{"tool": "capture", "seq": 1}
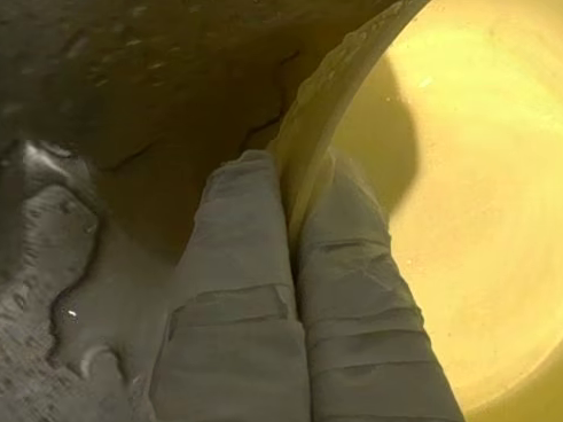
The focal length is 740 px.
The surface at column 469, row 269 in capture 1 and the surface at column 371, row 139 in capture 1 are 4.4 cm apart.
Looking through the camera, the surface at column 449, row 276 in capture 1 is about 19.4 cm away.
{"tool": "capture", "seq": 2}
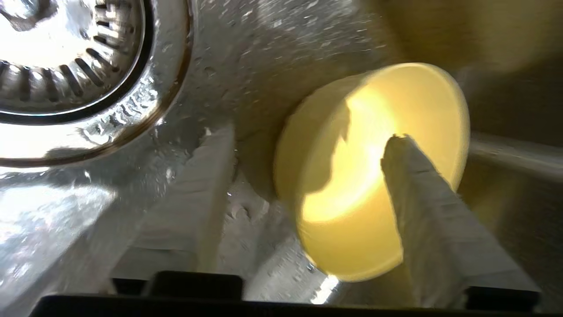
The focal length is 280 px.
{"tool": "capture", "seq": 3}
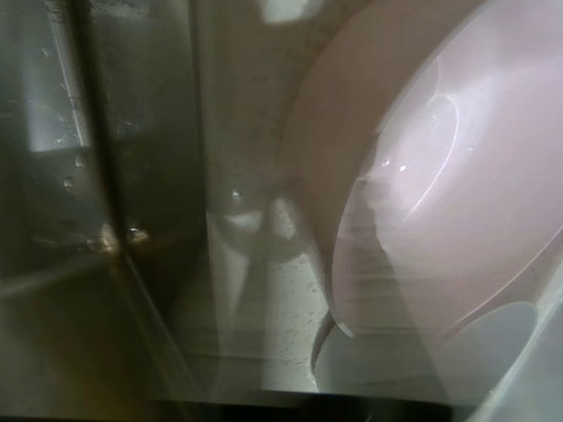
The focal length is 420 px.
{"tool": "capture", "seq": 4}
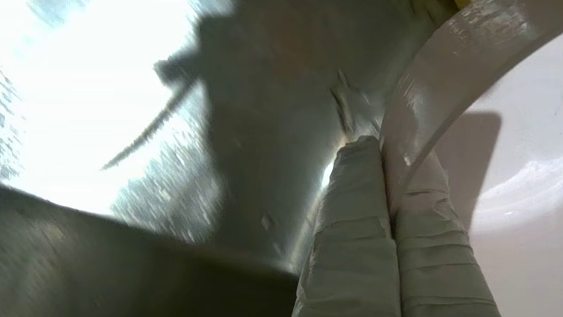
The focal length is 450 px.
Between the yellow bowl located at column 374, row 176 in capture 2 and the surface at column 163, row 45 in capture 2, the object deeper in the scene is the yellow bowl located at column 374, row 176 in capture 2.
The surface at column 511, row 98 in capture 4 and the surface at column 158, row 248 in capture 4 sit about 27.7 cm from each other.
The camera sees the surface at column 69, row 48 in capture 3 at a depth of 28.1 cm.
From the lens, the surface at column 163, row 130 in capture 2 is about 14.0 cm away.
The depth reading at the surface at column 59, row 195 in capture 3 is 33.1 cm.
